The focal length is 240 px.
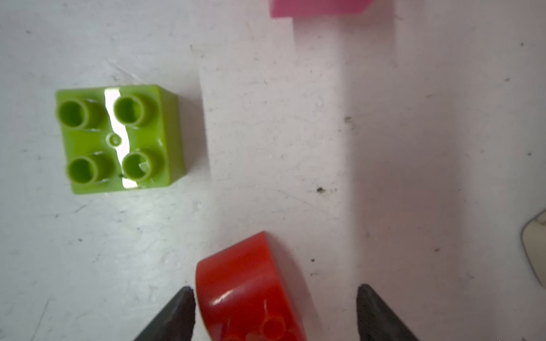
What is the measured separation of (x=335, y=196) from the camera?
0.11 m

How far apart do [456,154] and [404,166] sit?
2.7 cm

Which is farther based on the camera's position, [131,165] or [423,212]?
[423,212]

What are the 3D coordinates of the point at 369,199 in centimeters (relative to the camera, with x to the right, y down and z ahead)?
(4.5, 1.3, 10.8)

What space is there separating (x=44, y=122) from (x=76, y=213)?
3.6 centimetres

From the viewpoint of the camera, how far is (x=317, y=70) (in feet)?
0.32

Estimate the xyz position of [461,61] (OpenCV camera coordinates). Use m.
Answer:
(0.085, -0.046, 0.103)

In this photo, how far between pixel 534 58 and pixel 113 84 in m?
0.19

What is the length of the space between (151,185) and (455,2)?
14.3 centimetres

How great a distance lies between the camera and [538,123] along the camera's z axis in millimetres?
110

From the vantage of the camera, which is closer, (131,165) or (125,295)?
(131,165)

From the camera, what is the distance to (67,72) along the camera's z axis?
9.2 centimetres

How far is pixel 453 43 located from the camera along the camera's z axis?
101mm

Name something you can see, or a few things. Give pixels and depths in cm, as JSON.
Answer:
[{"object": "tipped red brick", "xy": [251, 293], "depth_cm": 8.8}]

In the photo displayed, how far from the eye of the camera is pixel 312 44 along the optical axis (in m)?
0.10

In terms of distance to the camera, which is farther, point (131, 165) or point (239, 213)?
point (239, 213)

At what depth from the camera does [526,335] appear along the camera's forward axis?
0.415ft

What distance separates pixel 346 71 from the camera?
0.10 metres
